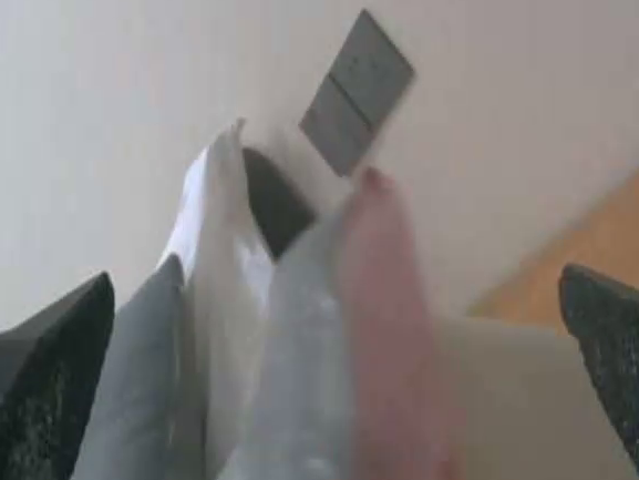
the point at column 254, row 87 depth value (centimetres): 77
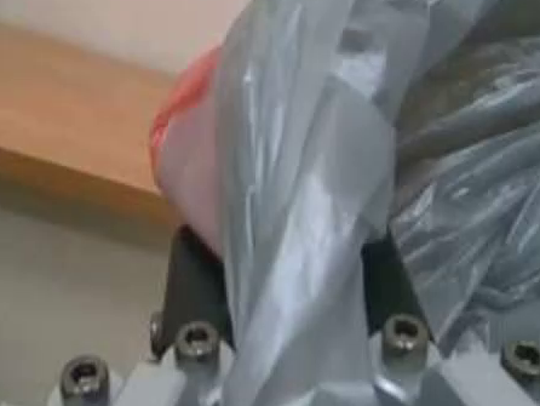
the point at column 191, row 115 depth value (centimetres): 14
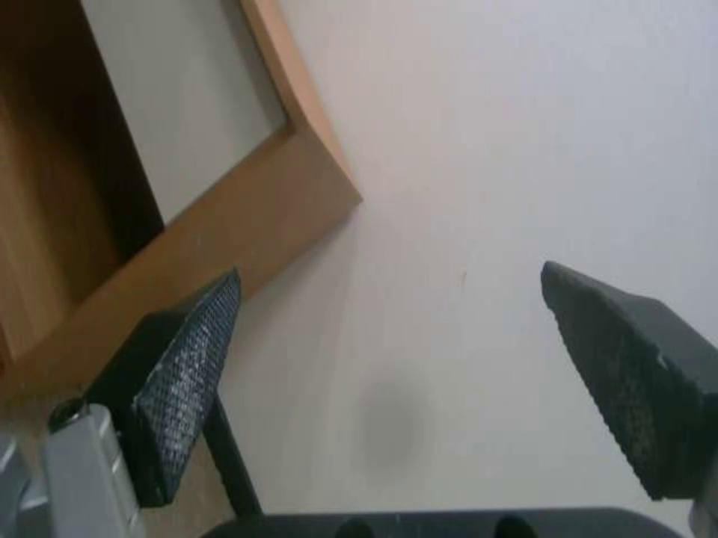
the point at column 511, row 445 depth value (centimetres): 60
